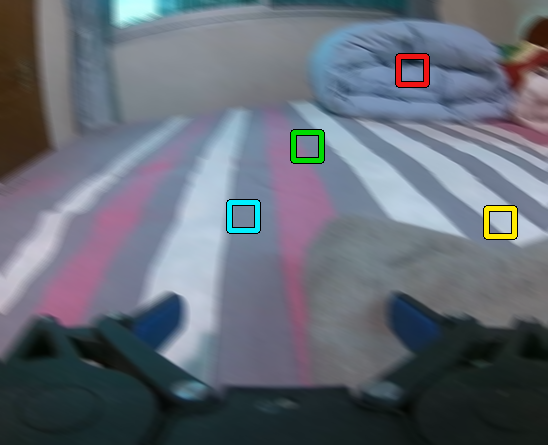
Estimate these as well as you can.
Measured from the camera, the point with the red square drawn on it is 68.7 cm away.
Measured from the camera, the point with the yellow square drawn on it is 26.2 cm away.
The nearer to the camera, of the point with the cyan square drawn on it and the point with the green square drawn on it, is the point with the cyan square drawn on it.
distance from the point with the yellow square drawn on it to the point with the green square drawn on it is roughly 32.5 cm
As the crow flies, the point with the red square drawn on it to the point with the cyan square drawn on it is 64.1 cm.
